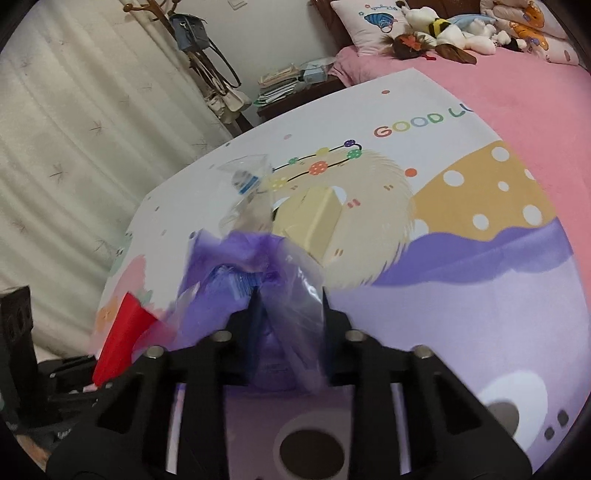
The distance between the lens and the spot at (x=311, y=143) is 9.8 inches.
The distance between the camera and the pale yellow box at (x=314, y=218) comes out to 6.1 inches.
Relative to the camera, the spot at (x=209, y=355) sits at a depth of 2.6 inches.
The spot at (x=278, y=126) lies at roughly 12.7 inches from the camera.
